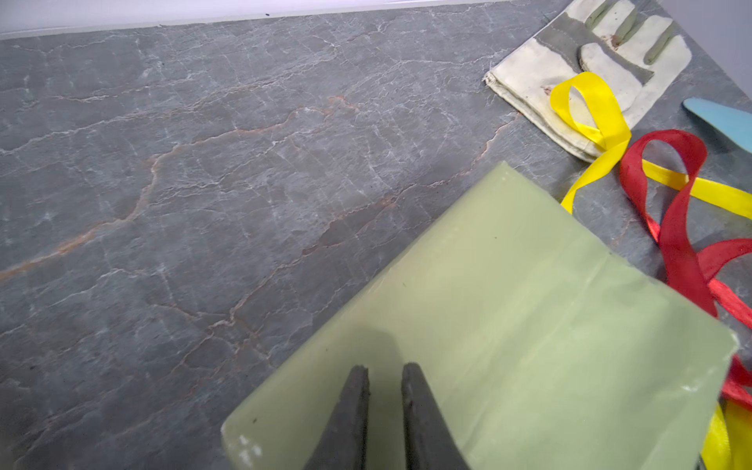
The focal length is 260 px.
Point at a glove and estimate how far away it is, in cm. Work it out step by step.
Position in the image: (593, 40)
Endpoints: (552, 20), (637, 121)
Span in the image = sqrt((637 - 552)^2 + (121 - 20)^2) = 132 px
Actual span: about 14.5 cm
Depth = focal length * actual span / span in the image = 260 * 14.5 / 132 = 28.6 cm
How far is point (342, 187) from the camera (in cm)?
19.9
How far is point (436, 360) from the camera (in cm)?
9.7
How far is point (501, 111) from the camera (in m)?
0.248
